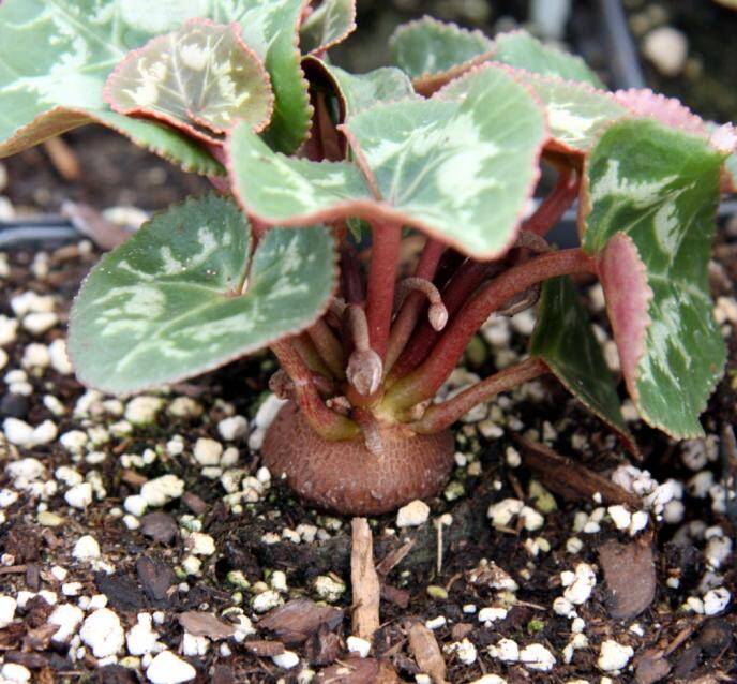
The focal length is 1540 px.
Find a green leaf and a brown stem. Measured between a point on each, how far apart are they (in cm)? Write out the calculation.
Green leaf: pixel (658, 265), depth ≈ 27.3 cm
Brown stem: pixel (477, 317), depth ≈ 26.9 cm
Difference across the image ≈ 3.4 cm
Depth difference = 27.3 - 26.9 = 0.4 cm
Total distance = √(difference across the image² + depth difference²) = √(3.4² + 0.4²) = 3.4 cm
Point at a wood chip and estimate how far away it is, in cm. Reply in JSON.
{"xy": [572, 477], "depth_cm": 29.7}
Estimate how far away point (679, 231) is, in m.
0.275
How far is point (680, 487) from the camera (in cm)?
30.5
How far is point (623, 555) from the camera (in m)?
0.283
